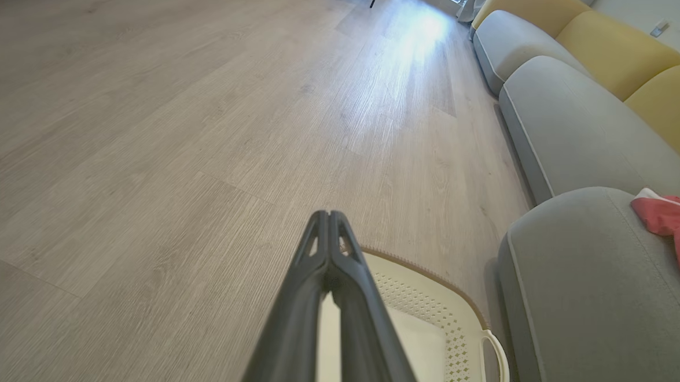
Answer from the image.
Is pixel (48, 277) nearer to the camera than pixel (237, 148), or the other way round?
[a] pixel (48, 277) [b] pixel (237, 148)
[a] pixel (48, 277)
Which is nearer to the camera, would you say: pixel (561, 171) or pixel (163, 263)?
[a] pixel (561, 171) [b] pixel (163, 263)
[b] pixel (163, 263)
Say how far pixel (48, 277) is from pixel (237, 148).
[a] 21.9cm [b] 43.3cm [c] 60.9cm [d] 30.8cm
[b] 43.3cm
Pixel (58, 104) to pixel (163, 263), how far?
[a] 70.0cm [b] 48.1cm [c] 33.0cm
[b] 48.1cm
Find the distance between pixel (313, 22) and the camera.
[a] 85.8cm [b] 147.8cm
[b] 147.8cm
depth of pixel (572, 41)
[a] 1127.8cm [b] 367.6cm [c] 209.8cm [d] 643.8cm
[c] 209.8cm
